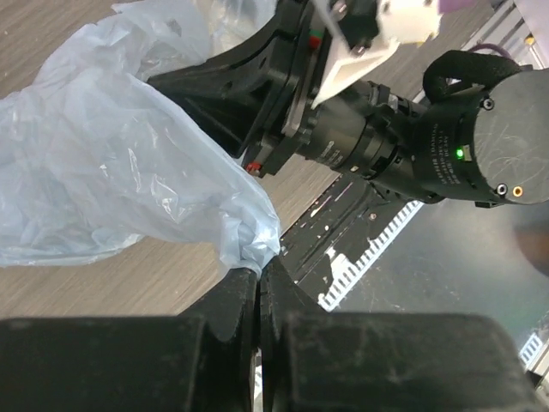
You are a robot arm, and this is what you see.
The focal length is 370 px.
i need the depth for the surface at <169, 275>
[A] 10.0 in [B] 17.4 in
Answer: [B] 17.4 in
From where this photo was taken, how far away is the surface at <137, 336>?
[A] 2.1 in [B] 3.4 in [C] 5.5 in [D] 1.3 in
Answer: [D] 1.3 in
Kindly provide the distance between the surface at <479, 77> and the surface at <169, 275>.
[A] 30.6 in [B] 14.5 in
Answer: [B] 14.5 in
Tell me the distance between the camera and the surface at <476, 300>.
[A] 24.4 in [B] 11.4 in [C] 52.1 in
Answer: [A] 24.4 in
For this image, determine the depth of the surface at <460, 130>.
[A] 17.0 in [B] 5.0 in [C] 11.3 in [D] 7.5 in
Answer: [D] 7.5 in
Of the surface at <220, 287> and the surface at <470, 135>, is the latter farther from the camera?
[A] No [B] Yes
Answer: [B] Yes
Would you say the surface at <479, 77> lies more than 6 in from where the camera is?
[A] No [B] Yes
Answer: [B] Yes
